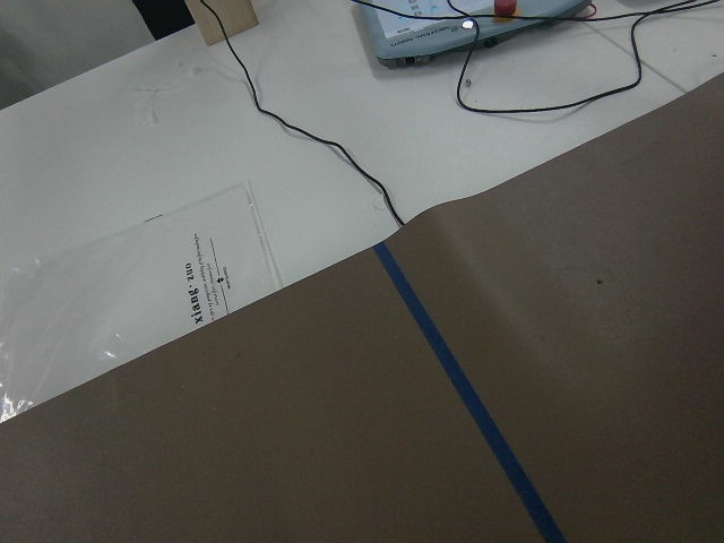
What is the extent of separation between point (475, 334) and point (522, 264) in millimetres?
67

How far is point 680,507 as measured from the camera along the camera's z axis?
28.4cm

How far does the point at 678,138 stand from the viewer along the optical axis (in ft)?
1.389

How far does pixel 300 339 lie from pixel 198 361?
0.081 m

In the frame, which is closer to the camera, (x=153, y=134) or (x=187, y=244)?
(x=187, y=244)

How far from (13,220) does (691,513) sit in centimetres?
80.3

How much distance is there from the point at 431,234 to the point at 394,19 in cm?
45.6

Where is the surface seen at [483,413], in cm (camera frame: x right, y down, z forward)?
(7.7, 8.8, 33.3)

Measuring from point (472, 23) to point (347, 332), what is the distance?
50.0 cm

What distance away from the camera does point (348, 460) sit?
0.335m

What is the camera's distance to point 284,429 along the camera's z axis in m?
0.356

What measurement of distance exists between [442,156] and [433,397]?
34.6 cm

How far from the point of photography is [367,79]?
2.365 ft

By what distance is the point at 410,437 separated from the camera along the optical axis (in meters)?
0.335

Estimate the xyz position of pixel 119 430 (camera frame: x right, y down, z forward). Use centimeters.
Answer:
(-17.6, 11.3, 38.1)

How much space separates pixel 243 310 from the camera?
41.7 centimetres

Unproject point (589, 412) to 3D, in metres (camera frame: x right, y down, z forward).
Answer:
(0.139, 0.084, 0.321)

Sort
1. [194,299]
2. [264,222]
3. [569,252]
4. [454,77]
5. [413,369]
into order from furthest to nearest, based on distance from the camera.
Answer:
[454,77]
[264,222]
[194,299]
[569,252]
[413,369]

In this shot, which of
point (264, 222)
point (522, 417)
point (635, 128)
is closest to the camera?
point (522, 417)

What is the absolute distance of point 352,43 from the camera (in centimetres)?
77.5

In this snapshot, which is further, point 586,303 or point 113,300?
point 113,300

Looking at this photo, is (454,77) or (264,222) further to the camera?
(454,77)

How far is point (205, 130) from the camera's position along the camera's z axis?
73.1 centimetres
